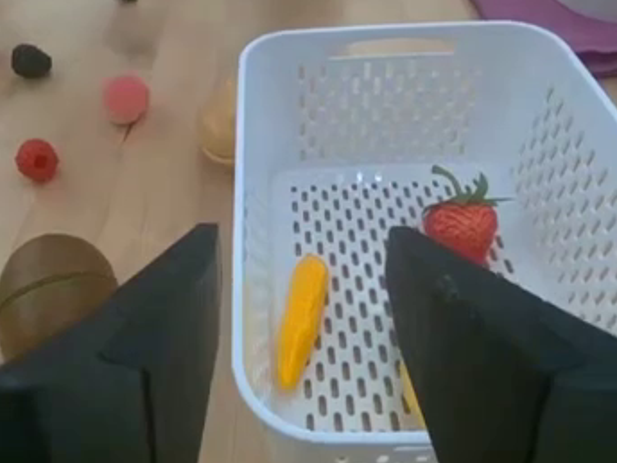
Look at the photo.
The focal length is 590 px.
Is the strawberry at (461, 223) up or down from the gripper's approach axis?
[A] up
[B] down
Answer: [B]
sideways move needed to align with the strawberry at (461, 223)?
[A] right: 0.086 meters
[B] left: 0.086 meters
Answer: [A]
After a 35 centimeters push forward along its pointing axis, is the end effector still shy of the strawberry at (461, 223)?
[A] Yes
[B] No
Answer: [B]
